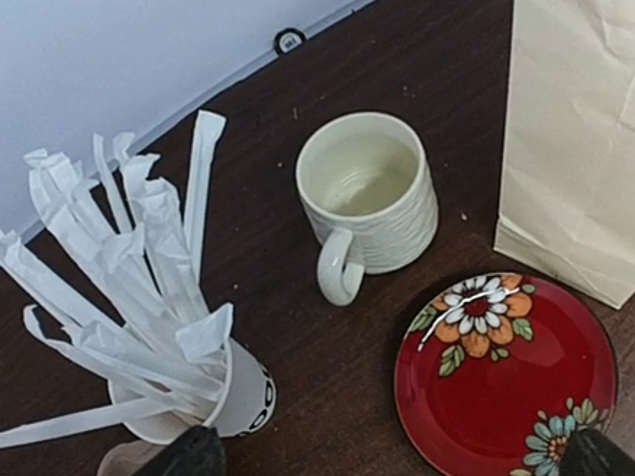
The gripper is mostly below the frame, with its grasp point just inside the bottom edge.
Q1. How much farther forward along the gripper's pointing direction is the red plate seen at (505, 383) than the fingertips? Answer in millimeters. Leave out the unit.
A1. 180

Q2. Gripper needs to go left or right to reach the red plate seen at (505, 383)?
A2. right

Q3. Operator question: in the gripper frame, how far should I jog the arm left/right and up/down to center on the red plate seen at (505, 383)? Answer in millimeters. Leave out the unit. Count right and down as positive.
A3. [79, 160]

